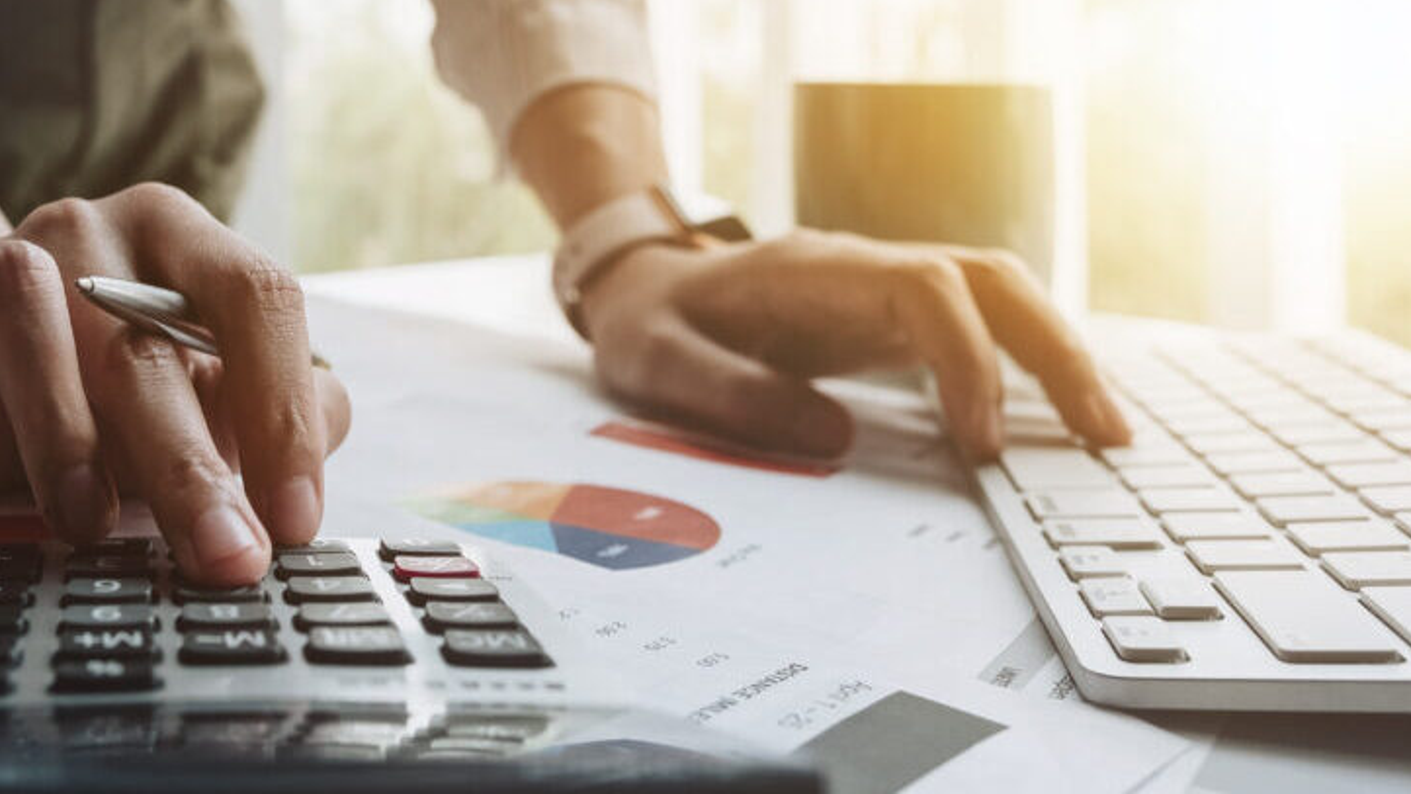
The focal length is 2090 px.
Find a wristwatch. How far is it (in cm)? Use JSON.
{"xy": [634, 233], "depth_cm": 64.9}
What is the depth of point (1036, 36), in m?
0.637
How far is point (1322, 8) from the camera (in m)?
0.625
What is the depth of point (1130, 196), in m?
0.651
